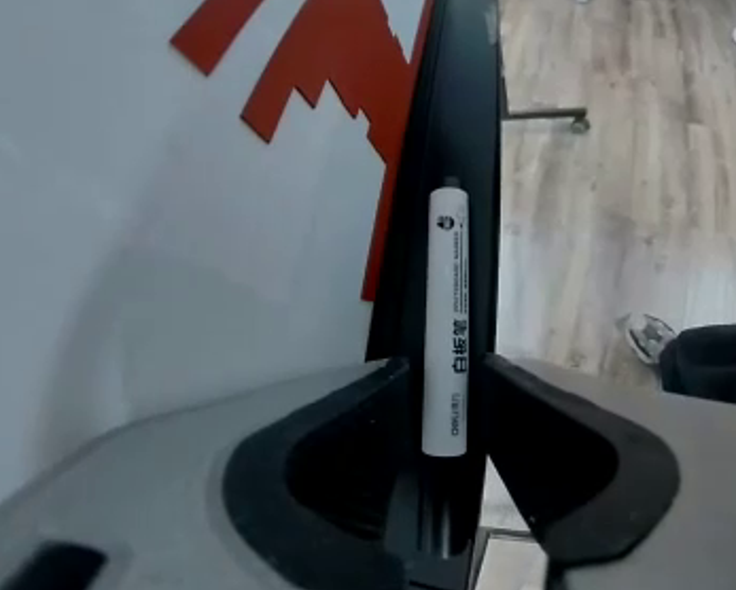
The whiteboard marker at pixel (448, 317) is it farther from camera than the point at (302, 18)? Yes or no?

yes

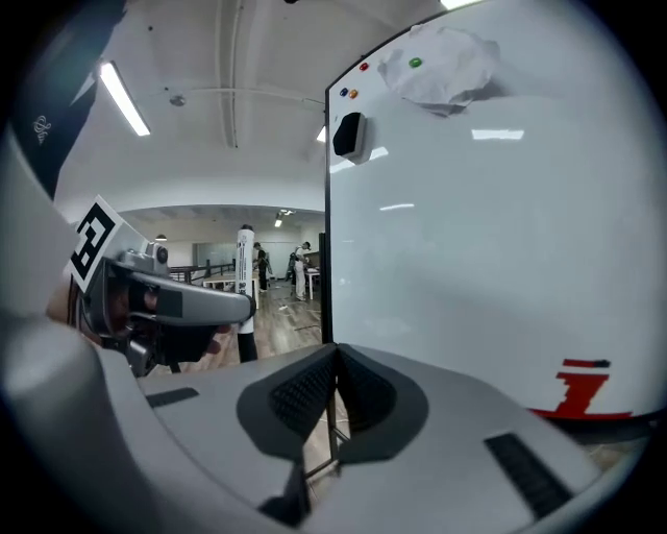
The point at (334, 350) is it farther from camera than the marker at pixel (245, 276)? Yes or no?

no

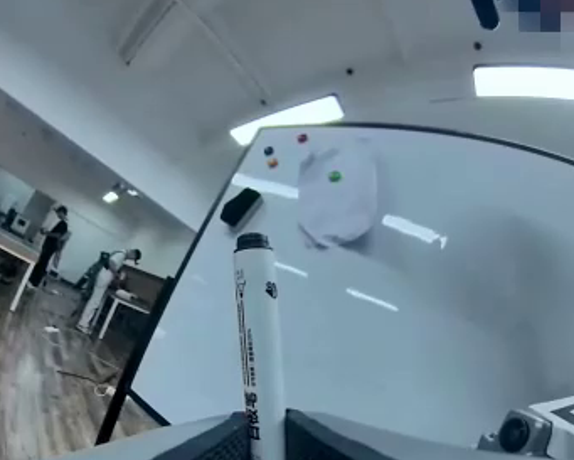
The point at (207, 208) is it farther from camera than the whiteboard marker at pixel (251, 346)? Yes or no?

yes

